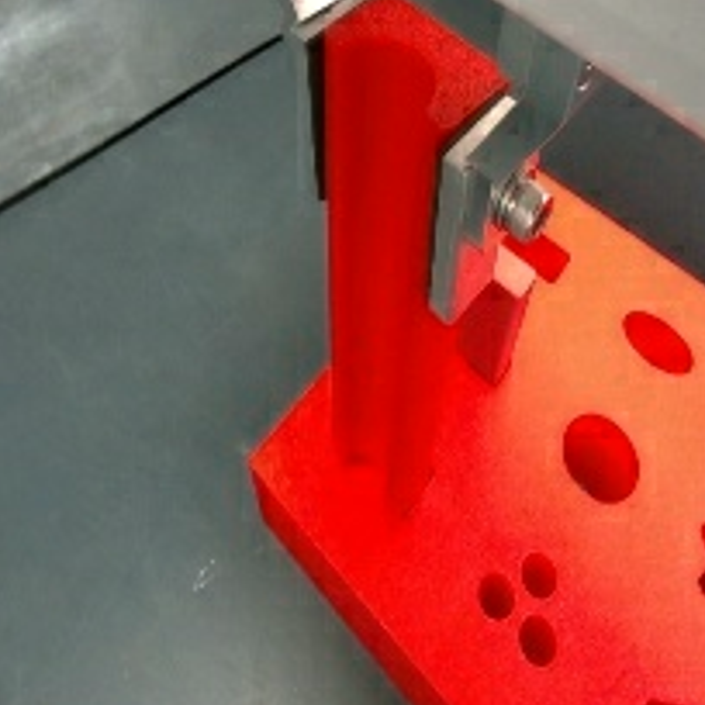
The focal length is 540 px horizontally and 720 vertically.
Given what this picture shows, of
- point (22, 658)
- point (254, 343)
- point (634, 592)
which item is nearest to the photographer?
point (634, 592)

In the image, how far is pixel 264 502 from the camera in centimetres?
26.9

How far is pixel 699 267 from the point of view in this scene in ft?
1.117

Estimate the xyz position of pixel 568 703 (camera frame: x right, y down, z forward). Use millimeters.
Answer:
(83, 102, 207)

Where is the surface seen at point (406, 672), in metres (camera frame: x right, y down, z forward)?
(0.023, 0.101, 0.229)

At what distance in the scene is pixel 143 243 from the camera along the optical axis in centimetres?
38.1

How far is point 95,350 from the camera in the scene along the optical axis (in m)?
0.340

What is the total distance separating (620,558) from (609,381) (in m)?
0.071

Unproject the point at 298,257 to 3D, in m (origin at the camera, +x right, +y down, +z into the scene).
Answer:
(-0.037, -0.050, 0.376)

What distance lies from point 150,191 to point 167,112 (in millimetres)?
74

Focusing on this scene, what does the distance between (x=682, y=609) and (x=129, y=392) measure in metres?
0.298

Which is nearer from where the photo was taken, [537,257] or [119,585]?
[119,585]

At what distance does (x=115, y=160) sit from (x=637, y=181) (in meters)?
0.385

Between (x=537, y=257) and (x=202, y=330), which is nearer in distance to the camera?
(x=537, y=257)

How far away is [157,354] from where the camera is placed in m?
0.339

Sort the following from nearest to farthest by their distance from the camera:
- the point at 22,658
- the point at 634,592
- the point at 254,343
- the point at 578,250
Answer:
the point at 634,592 < the point at 22,658 < the point at 578,250 < the point at 254,343

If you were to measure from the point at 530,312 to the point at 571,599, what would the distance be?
0.381ft

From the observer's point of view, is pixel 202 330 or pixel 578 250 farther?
pixel 202 330

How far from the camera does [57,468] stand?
30.5cm

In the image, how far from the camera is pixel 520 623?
22.0cm

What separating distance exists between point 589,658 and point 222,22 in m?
0.449

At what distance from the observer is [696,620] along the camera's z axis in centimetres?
22.0

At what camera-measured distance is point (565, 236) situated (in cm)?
31.7
